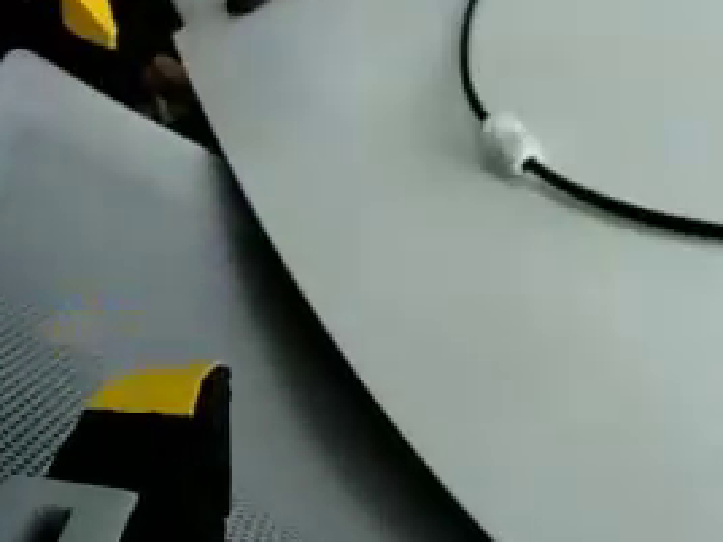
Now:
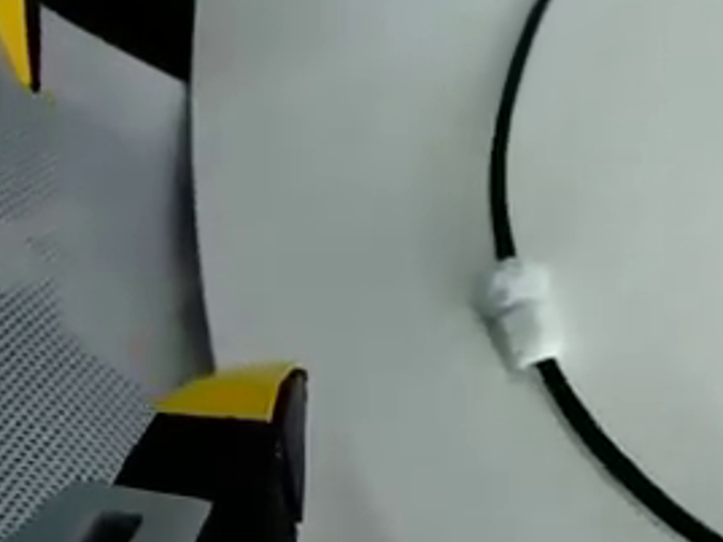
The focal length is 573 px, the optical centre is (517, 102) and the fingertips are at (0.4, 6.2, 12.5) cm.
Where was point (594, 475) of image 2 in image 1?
[591, 220]
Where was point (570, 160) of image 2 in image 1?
[510, 78]
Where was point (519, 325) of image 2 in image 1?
[507, 142]
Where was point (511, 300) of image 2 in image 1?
[499, 134]
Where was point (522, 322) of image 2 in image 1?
[507, 140]
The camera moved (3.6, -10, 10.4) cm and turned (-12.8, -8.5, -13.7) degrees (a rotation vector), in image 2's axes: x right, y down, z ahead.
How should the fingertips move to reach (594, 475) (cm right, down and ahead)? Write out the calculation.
In image 1: (591, 220)
Lens distortion: too large to triangulate
Estimated depth ≈ 13.6 cm
Right of the camera ≈ 2.2 cm
Down from the camera ≈ 10.6 cm
From the fingertips = (right, down, depth) − fingertips = (2.2, 10.6, 13.6) − (0.4, 6.2, 12.5) = (1.8, 4.4, 1.1) cm
Is that point where the fingertips would close? no
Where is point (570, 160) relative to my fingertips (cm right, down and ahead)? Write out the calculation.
In image 1: (510, 78)
Lens distortion: small
With the camera's turn undone = (510, 78) rotated by (12.8, 8.5, 13.7) degrees = (618, -44)
Parallax in y = -44 − 160 = -204 px
Pixels from centre = -44 − 102 = -146 px
Depth = (focal length × move down − pixels from centre × move ahead) ÷ parallax = (573 × (-10) − (-146) × 10.4) ÷ (-204) = (-5730 − (-1518.4)) ÷ (-204) = -4211.6 ÷ (-204) = 20.6 cm
Right of the camera = (x − centre x) × depth ÷ focal length = (570 − 517) × 20.6 ÷ 573 = 1.9 cm
Down from the camera = (y − centre y) × depth ÷ focal length = (160 − 102) × 20.6 ÷ 573 = 2.1 cm
From the fingertips = (right, down, depth) − fingertips = (1.9, 2.1, 20.6) − (0.4, 6.2, 12.5) = (1.5, -4.1, 8.1) cm
Is that point where the fingertips would close? no
